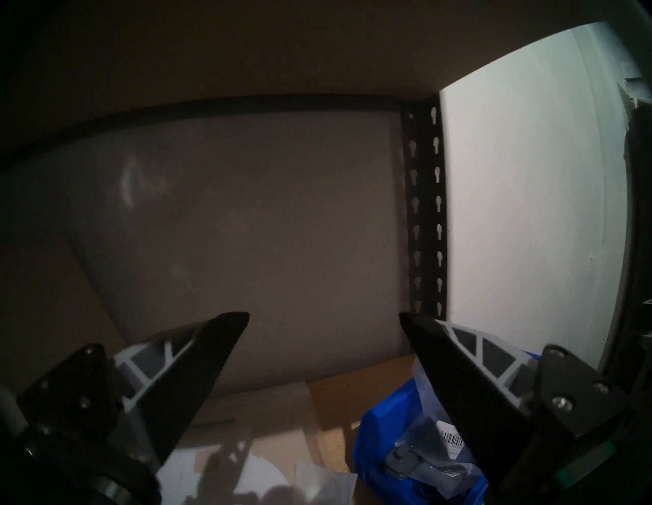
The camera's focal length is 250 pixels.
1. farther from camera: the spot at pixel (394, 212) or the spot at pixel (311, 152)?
spot at pixel (394, 212)
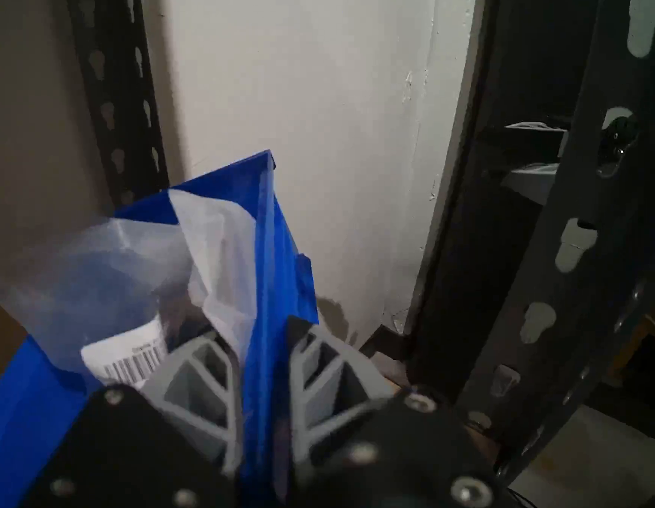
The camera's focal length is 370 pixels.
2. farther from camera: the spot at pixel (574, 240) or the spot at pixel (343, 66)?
spot at pixel (343, 66)
